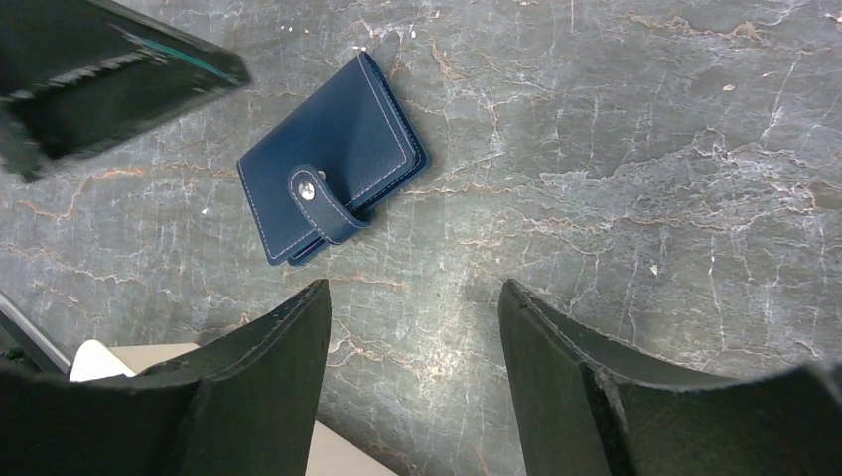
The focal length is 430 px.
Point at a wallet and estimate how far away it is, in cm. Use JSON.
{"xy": [341, 156], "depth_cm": 22.1}
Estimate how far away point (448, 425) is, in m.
0.20
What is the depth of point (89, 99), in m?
0.15
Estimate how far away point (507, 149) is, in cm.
20.1
